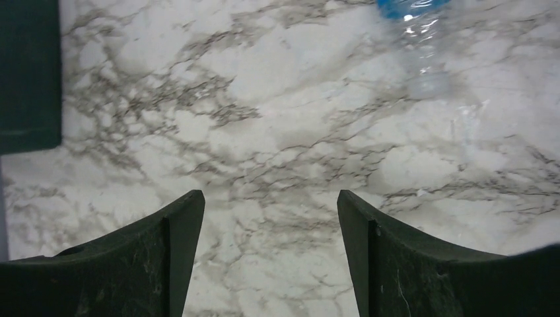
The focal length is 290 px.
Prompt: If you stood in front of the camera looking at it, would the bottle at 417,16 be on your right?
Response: no

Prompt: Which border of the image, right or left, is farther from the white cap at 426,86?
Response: left

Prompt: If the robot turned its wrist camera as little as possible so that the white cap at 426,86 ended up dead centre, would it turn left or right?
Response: right

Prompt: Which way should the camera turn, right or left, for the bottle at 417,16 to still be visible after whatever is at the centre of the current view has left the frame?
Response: right

